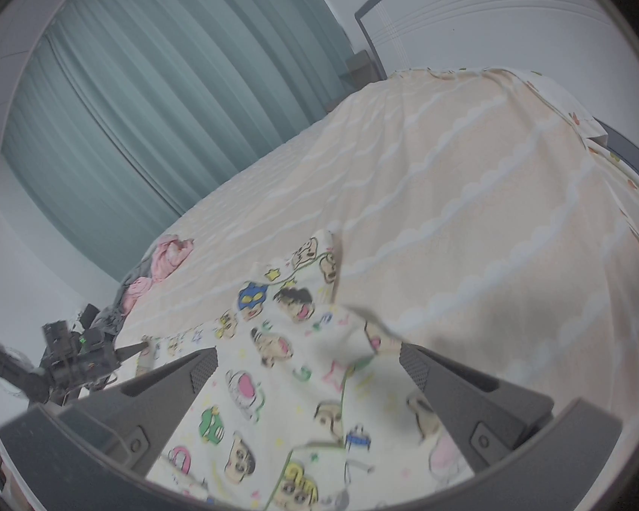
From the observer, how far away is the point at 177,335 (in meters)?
0.287

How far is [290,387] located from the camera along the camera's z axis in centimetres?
14.8

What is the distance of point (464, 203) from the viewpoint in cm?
17.0

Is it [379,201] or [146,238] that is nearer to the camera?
[379,201]

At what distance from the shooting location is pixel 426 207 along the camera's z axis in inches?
7.82

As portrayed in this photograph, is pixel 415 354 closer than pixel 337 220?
Yes

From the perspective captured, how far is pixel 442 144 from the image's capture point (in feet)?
0.655

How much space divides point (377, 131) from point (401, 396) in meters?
0.393

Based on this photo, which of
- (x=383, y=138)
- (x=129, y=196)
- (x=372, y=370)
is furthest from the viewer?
(x=129, y=196)

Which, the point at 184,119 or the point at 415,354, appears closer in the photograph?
the point at 415,354

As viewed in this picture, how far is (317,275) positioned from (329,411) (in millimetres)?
130

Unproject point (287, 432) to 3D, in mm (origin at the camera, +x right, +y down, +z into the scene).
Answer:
(-23, 148, 127)

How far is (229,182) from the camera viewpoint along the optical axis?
3.290 feet

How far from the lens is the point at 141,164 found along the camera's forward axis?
3.392ft

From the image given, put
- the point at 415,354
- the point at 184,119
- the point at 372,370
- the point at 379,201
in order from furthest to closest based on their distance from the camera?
1. the point at 184,119
2. the point at 379,201
3. the point at 372,370
4. the point at 415,354

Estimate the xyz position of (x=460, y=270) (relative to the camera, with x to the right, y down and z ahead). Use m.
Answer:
(0.125, 0.013, 0.152)

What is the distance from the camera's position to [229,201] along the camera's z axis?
0.698m

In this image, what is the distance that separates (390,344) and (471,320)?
6.9cm

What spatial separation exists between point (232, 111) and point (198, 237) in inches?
37.92

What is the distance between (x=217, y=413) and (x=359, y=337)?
189mm

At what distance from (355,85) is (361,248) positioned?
51.64 inches

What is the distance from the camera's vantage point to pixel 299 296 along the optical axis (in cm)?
19.0

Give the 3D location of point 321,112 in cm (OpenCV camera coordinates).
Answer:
(2.6, -100.3, 118.7)
